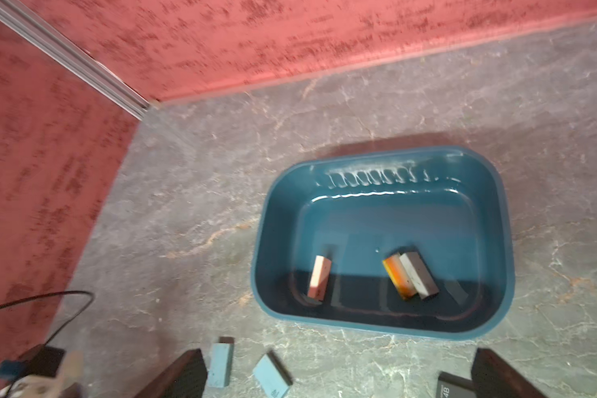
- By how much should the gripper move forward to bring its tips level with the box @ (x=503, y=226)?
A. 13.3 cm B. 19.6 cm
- A
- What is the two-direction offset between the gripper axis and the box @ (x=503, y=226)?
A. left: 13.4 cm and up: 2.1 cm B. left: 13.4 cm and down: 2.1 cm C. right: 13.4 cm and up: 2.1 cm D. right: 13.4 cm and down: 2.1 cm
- D
